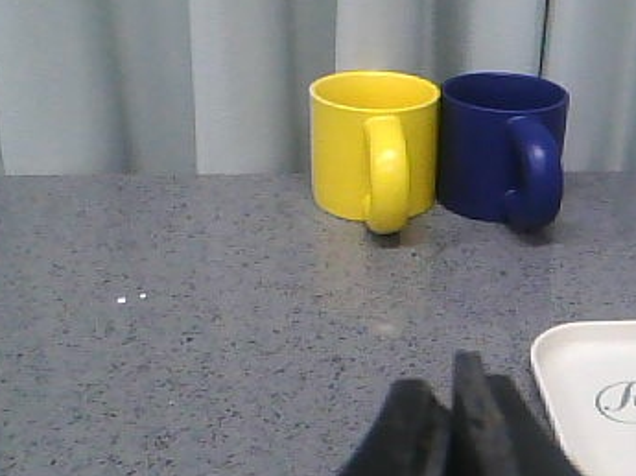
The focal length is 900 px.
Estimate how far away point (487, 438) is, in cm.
10.1
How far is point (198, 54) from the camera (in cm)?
64.2
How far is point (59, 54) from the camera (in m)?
0.635
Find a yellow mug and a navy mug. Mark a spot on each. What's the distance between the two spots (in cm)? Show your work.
Yellow mug: pixel (375, 117), depth: about 57.5 cm
Navy mug: pixel (502, 124), depth: about 58.1 cm
Offset across the image: about 8.1 cm
Depth offset = 58.1 - 57.5 = 0.6 cm
Total distance = sqrt(offset across the image^2 + depth offset^2) = sqrt(8.1^2 + 0.6^2) = 8.1 cm
